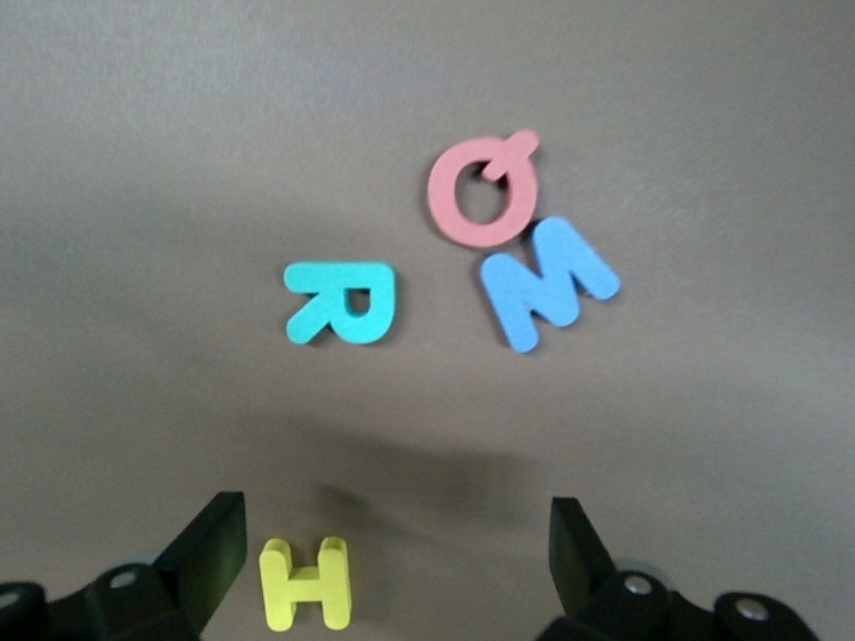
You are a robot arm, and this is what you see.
Find the true width of the pink rounded letter at (x=505, y=156). In m, please.
0.032
